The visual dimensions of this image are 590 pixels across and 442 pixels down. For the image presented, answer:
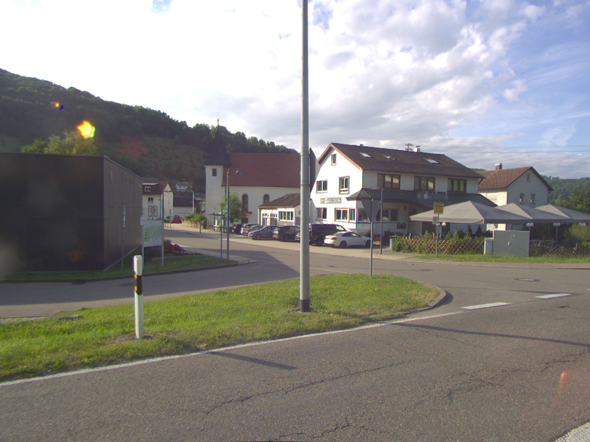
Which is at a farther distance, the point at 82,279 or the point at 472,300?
the point at 82,279

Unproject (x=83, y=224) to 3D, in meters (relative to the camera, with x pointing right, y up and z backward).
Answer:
(-10.74, -0.20, -17.81)

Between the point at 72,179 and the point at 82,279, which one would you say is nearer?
the point at 82,279

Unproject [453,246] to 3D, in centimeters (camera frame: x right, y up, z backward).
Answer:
(1055, -168, -2500)

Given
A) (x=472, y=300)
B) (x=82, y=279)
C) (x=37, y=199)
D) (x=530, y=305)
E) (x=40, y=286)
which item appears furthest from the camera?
(x=37, y=199)

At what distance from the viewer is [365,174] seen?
3559 cm

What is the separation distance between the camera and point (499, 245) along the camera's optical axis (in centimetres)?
2332

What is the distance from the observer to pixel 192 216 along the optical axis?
63074mm

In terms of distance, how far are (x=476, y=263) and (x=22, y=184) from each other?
22.5 metres

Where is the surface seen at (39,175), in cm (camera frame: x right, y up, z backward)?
(-1263, 215, -1724)

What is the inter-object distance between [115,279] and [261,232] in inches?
1027

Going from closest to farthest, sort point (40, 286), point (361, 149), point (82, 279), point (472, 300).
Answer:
point (472, 300)
point (40, 286)
point (82, 279)
point (361, 149)

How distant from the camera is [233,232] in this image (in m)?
47.4

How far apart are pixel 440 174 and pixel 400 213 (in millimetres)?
6579

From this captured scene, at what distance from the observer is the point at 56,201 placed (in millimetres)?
17484

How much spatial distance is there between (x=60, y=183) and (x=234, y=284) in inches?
462

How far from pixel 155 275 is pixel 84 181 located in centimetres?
663

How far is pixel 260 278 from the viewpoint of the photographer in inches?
530

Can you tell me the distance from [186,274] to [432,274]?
9920mm

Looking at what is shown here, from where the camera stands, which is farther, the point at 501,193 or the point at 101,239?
the point at 501,193

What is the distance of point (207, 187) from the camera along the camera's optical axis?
6852cm

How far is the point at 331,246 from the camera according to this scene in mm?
30313

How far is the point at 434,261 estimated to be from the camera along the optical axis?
19628 millimetres
